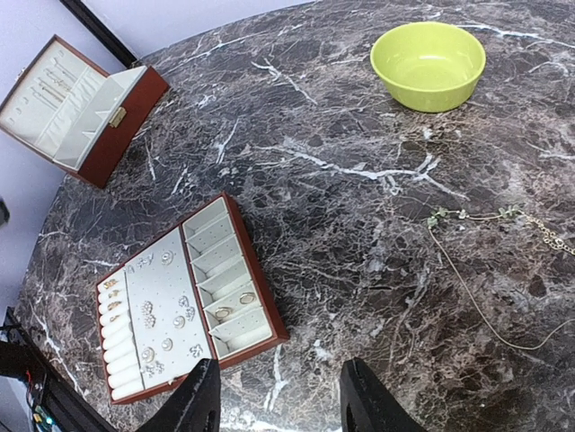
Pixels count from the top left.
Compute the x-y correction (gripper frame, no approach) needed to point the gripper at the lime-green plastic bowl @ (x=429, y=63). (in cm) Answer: right by 16.1 centimetres / up by 11.7 centimetres
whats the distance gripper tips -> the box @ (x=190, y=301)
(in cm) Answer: 19.1 centimetres
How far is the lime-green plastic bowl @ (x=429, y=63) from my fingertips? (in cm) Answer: 32.7 centimetres
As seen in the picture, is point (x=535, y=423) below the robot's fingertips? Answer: yes
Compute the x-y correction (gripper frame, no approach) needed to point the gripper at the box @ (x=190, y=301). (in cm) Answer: left by 8.1 centimetres / down by 9.6 centimetres
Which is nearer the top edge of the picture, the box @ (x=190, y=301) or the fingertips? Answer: the box @ (x=190, y=301)
